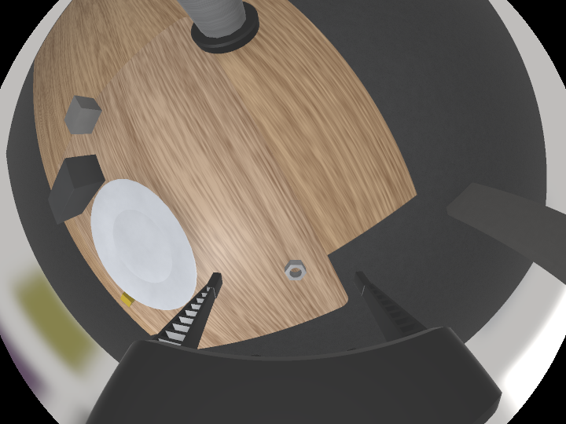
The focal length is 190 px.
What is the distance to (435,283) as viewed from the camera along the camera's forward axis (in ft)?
4.228

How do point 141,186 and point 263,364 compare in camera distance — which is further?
point 141,186

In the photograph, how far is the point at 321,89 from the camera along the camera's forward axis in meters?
0.195

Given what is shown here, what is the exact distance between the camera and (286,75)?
0.190 meters

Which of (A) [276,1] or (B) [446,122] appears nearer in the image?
(A) [276,1]

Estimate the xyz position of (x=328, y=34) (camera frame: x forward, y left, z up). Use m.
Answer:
(0.770, -0.273, 1.059)

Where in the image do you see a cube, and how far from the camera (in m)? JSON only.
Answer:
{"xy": [126, 299], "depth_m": 0.263}

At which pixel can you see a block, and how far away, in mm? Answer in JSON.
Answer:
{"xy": [77, 186], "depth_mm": 161}

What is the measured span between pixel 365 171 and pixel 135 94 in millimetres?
346

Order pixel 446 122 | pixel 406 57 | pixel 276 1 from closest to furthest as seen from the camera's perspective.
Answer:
1. pixel 276 1
2. pixel 406 57
3. pixel 446 122

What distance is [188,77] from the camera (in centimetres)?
18.6

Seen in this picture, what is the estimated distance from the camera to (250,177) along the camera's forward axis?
8.90 inches

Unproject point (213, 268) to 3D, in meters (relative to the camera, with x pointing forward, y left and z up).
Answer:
(0.263, 0.103, -0.083)

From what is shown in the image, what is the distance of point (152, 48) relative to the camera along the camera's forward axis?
0.539 ft

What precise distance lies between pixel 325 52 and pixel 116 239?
1.420ft

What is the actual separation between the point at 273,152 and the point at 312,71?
0.116 m

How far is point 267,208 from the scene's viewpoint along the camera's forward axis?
237mm

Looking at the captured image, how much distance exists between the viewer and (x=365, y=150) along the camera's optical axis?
0.711ft

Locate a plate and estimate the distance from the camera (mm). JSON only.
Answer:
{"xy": [143, 245], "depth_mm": 250}

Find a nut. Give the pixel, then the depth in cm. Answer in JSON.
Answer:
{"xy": [295, 274], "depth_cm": 25.9}

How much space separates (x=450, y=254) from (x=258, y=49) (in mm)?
1906
